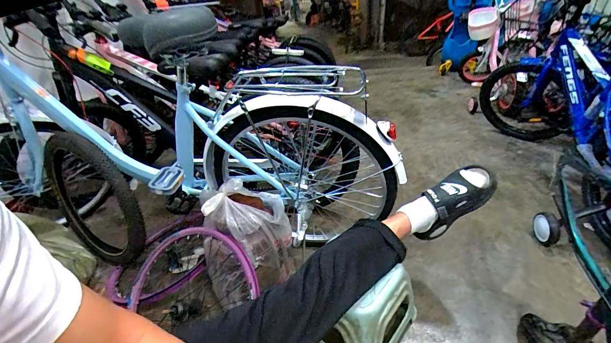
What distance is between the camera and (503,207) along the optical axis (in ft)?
4.03

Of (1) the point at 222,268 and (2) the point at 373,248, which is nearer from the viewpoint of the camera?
(2) the point at 373,248

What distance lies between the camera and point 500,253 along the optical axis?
103.7 cm

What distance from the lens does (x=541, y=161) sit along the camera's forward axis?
1420 millimetres

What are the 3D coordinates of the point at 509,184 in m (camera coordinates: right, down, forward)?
(0.900, 0.055, 1.322)

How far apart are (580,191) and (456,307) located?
2.371 ft

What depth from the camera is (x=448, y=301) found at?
89.4 centimetres

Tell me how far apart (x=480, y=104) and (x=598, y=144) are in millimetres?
914

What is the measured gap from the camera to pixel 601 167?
104.1 cm

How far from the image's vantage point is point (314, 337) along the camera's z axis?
0.57 m

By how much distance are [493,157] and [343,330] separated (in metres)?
1.30

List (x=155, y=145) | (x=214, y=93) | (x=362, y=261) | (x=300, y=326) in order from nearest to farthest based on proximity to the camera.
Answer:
(x=300, y=326)
(x=362, y=261)
(x=214, y=93)
(x=155, y=145)

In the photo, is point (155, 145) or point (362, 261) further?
point (155, 145)

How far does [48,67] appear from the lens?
104.8 cm

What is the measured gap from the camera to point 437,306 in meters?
0.87

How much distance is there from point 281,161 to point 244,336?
0.54 m

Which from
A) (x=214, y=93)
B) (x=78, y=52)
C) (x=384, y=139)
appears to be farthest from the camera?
(x=214, y=93)

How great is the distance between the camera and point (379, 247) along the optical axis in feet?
2.36

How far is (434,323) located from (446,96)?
6.174 ft

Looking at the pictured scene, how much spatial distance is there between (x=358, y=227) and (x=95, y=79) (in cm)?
103.9

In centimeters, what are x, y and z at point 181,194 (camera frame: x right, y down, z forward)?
(-41.7, 7.8, 101.0)

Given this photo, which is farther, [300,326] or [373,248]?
[373,248]

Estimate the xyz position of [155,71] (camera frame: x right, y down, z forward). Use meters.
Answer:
(-0.593, -0.398, 1.189)
